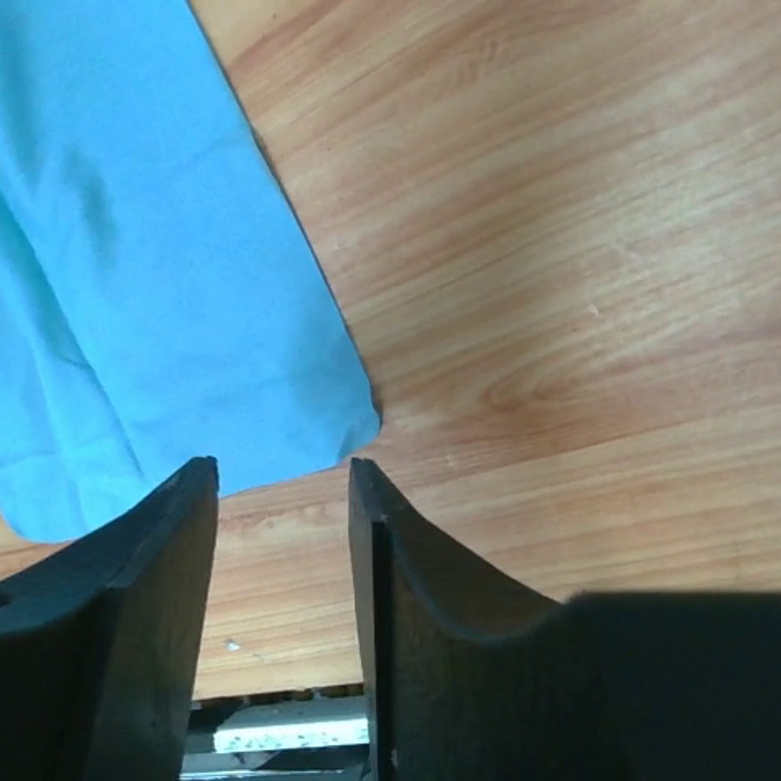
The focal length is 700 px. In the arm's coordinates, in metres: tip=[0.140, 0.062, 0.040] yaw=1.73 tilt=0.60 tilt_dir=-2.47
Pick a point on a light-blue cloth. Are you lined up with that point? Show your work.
Light-blue cloth: at (39, 174)
Where the gripper would land if lowered vertically: (323, 425)
Error right in the image ≈ -0.074 m
Error up in the image ≈ 0.058 m
Image right, in the arm's axes = (cos(yaw), sin(yaw)) = (cos(1.73), sin(1.73)) = (-0.159, 0.987)
Image up, in the arm's axes = (-sin(yaw), cos(yaw)) = (-0.987, -0.159)
Move = error right × image right + error up × image up = -0.074 × (-0.159, 0.987) + 0.058 × (-0.987, -0.159) = (-0.045, -0.082) m
Goal = tip + move = (0.140, 0.062) + (-0.045, -0.082) = (0.095, -0.020) m
Length of the move = √((-0.045)² + (-0.082)²) = 0.094 m
Lined up (within 0.02 m)? 0.094 ≥ 0.02, so no
